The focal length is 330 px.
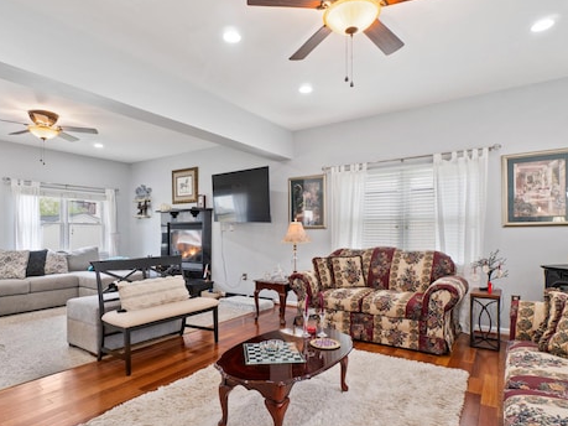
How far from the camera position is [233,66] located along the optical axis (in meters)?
3.29

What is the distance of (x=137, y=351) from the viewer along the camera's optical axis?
325cm

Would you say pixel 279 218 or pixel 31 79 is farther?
pixel 279 218

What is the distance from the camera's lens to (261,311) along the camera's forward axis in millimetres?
4958

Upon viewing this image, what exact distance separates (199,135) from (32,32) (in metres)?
1.86

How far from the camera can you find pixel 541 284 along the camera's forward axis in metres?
3.73

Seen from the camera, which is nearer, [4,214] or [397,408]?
[397,408]

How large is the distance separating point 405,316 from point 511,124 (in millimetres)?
2515

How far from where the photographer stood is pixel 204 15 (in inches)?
98.9

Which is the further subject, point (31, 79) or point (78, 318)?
point (78, 318)

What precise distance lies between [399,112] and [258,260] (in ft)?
10.4

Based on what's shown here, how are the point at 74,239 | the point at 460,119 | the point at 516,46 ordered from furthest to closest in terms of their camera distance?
the point at 74,239 → the point at 460,119 → the point at 516,46

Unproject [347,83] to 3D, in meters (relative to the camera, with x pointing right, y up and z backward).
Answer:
(0.68, 1.41, -3.75)

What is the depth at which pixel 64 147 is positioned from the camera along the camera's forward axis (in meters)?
6.27

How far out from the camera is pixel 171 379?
263 centimetres

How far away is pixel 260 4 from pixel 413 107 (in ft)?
10.1

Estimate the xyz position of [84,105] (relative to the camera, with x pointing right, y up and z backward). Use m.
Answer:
(-2.49, 1.32, -4.11)

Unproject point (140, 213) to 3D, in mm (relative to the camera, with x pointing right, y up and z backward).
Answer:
(-3252, -27, -7388)

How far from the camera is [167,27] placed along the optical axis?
105 inches

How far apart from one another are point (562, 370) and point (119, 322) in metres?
3.08

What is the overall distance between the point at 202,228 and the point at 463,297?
448 cm

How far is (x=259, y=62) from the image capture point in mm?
3228

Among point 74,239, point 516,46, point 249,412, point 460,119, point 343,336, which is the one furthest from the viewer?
point 74,239
